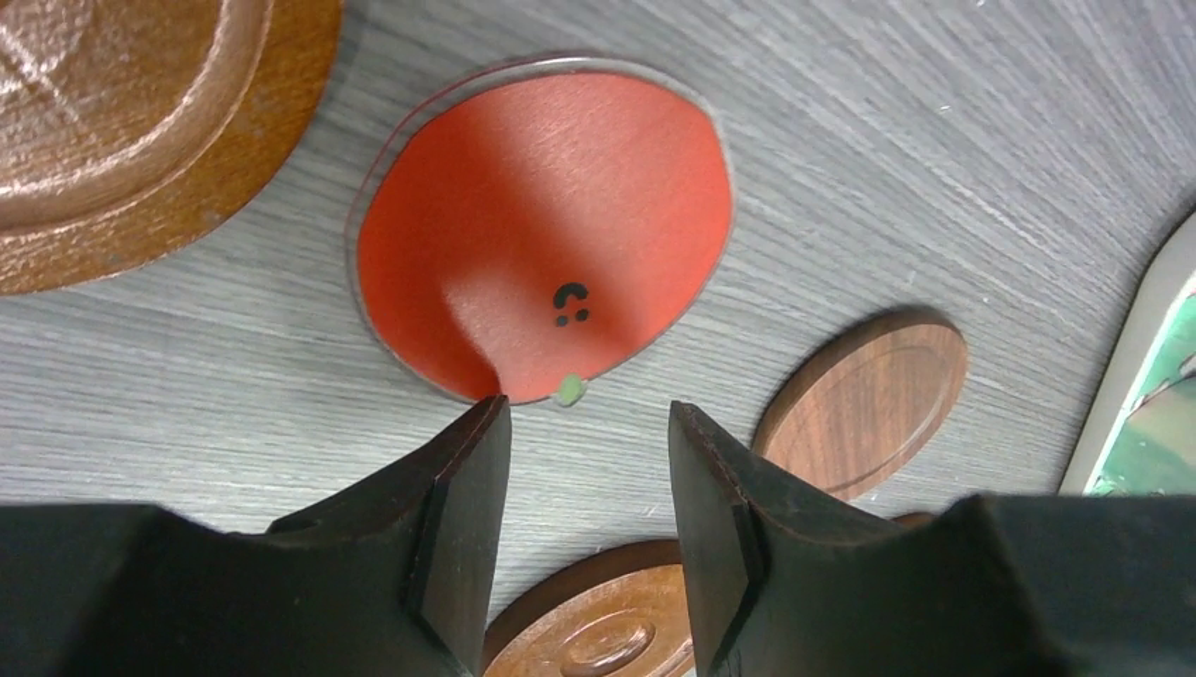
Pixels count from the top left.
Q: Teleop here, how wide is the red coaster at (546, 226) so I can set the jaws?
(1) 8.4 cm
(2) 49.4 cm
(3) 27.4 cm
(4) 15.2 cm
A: (1)
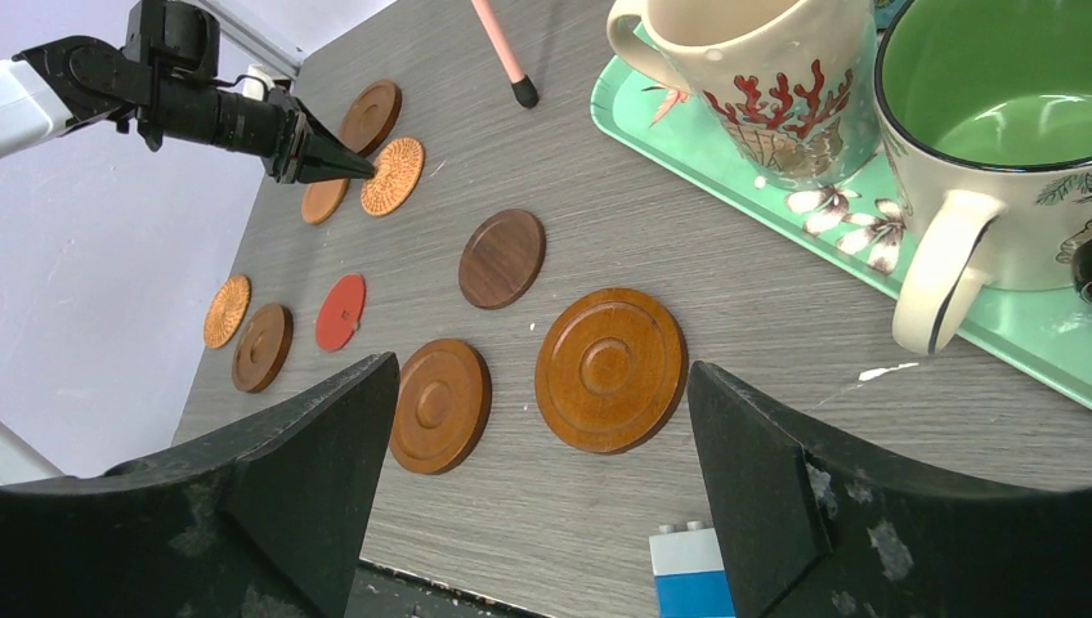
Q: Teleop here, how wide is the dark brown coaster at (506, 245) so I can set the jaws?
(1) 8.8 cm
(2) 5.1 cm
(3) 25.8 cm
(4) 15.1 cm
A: (1)
